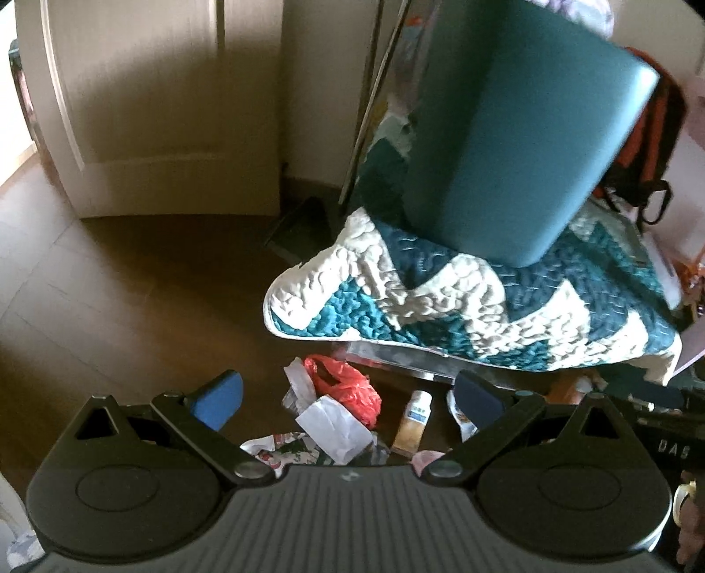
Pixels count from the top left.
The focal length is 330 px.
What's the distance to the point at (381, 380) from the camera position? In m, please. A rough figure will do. 0.66
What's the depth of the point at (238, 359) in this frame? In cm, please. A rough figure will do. 67
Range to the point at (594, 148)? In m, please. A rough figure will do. 0.22
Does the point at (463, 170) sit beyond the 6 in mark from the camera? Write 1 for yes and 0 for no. 1
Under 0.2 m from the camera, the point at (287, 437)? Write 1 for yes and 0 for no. 0
